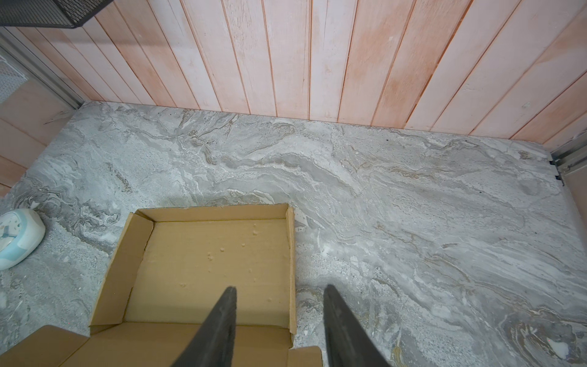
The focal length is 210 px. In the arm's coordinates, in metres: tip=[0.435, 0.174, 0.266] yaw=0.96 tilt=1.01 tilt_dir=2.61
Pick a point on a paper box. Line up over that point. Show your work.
Paper box: pixel (215, 254)
Where the gripper would land: (299, 305)
Gap right in the image ≈ -0.140 m
Gap up in the image ≈ 0.074 m
Image right, in the arm's axes = (cos(yaw), sin(yaw)) = (cos(0.96), sin(0.96)) = (0.574, 0.819)
Image up, in the arm's axes = (-sin(yaw), cos(yaw)) = (-0.819, 0.574)
Move = gap right × image right + gap up × image up = -0.140 × (0.574, 0.819) + 0.074 × (-0.819, 0.574) = (-0.141, -0.072) m
New position = tip + move = (0.435, 0.174) + (-0.141, -0.072) = (0.294, 0.102) m
Length of the move = √((-0.141)² + (-0.072)²) = 0.158 m
Lined up already (within 0.02 m)? 0.158 ≥ 0.02, so no
